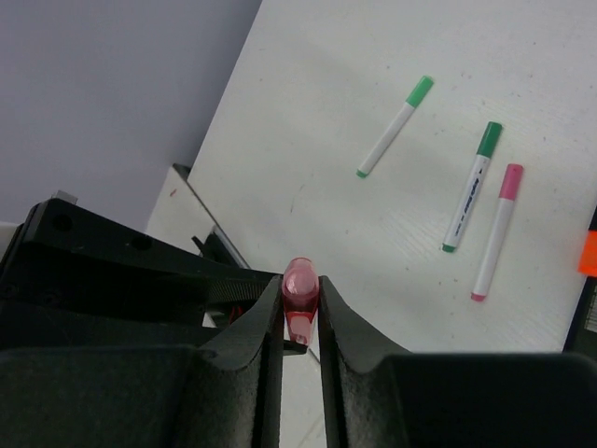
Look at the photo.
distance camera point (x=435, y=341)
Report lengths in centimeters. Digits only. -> 35.3
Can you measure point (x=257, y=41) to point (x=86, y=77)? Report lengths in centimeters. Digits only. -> 25.9
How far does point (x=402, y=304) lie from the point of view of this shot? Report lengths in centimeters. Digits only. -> 37.9
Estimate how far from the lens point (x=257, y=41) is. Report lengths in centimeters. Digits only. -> 56.5
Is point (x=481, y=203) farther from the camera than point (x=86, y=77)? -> no
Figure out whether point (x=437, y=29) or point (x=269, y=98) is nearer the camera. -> point (x=437, y=29)
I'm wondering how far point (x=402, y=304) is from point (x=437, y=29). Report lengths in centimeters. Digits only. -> 28.3
